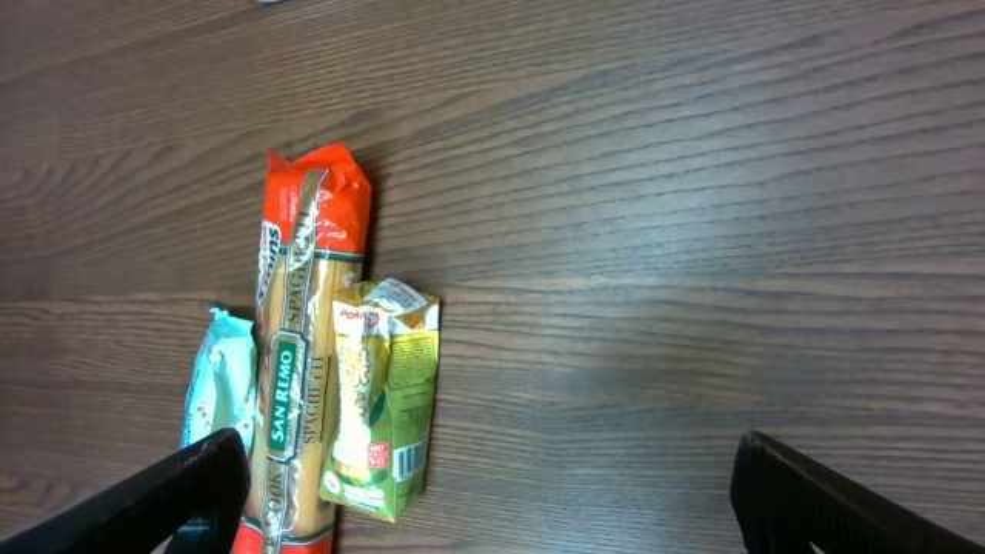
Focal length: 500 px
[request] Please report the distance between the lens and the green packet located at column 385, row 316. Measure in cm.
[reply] 28.4 centimeters
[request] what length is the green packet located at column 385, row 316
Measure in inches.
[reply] 5.4 inches
